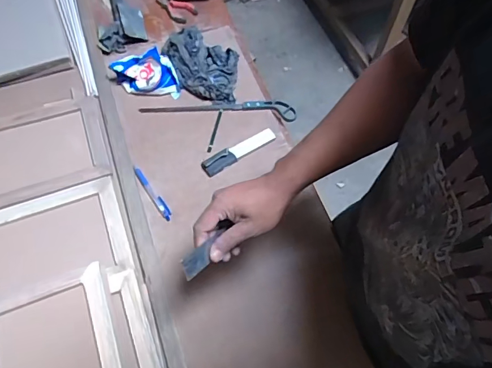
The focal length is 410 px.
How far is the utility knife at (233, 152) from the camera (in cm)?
83.4
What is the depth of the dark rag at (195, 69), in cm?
91.5
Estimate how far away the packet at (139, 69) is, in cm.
89.7
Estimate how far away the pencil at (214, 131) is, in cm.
86.8
